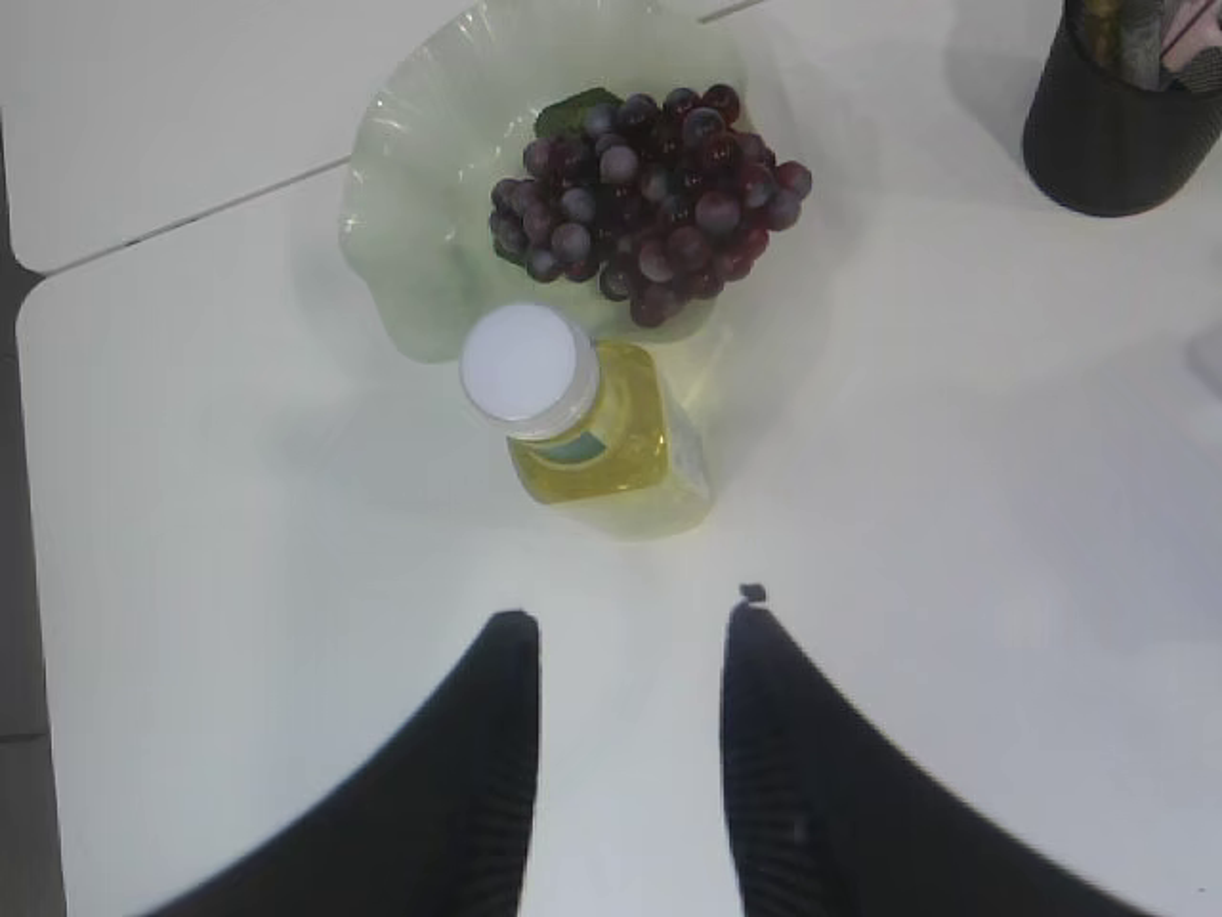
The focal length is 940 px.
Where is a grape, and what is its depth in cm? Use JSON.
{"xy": [718, 214], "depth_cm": 39.2}
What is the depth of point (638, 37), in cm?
49.1
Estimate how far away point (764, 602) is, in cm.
44.6
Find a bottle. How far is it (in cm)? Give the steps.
Position in the image: (604, 449)
Edge pixels: (516, 467), (660, 376)
Size in pixels = sqrt((660 - 516)^2 + (467 - 376)^2) = 170 px
Actual size ≈ 6.3 cm
Depth = focal length * actual size / size in pixels = 940 * 6.3 / 170 = 34.8 cm
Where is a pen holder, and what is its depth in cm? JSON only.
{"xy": [1114, 148], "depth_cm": 40.0}
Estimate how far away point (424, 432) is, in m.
0.51
